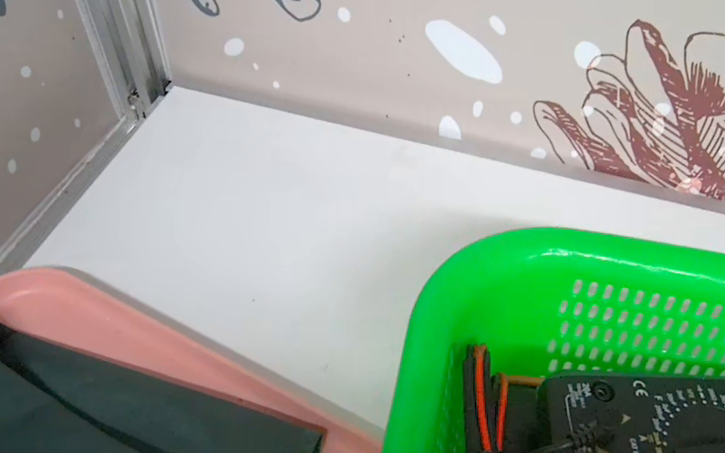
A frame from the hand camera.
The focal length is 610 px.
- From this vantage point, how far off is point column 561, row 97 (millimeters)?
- 478 mm
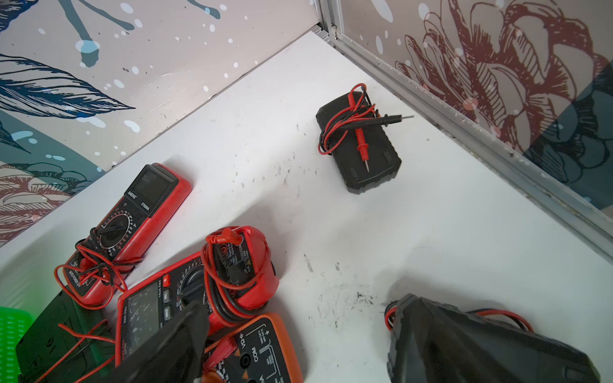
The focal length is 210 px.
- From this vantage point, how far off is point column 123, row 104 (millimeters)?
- 418 mm
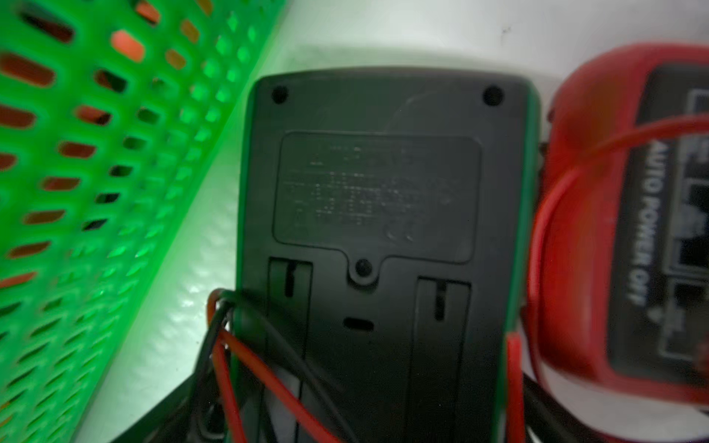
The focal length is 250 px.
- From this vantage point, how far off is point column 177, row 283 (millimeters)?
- 108 mm
